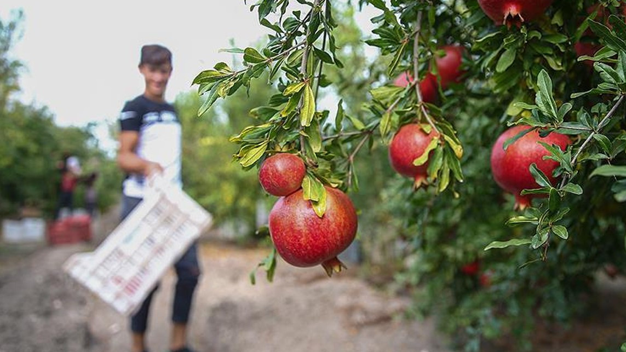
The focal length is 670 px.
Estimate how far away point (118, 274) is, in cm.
286.6
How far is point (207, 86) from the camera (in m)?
1.51
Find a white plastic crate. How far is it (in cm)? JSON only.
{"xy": [140, 247], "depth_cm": 290.6}
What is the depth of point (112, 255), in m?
2.85
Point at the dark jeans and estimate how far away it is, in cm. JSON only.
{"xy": [182, 285], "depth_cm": 317.5}
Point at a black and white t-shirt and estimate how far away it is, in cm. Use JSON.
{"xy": [153, 139], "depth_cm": 314.5}
